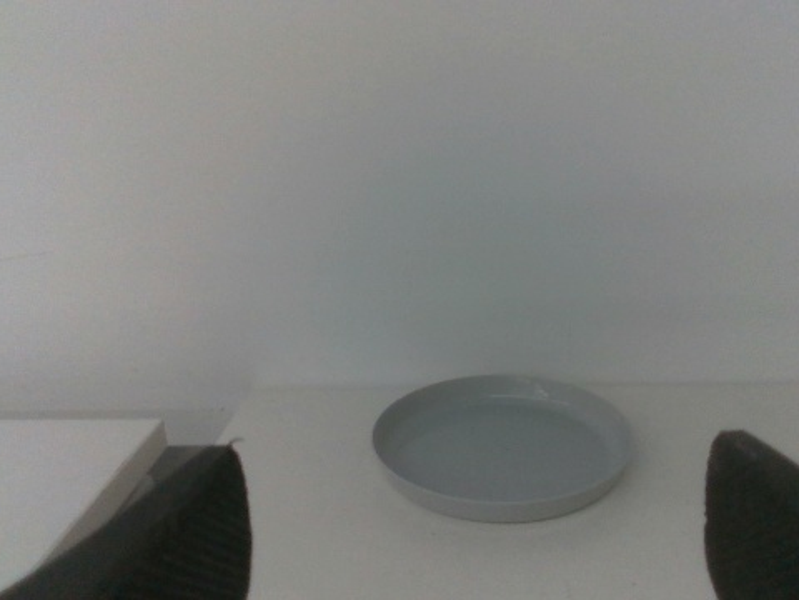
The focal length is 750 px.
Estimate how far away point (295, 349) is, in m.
0.661
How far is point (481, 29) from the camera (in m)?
0.568
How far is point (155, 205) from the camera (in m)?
0.620
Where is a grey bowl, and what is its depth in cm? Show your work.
Location: (503, 447)
Opposite edges: (375, 448), (628, 448)
Span in the image = 628 - 375 = 253 px
Physical span: about 18.1 cm
Depth = focal length * physical span / span in the image = 750 * 18.1 / 253 = 53.7 cm
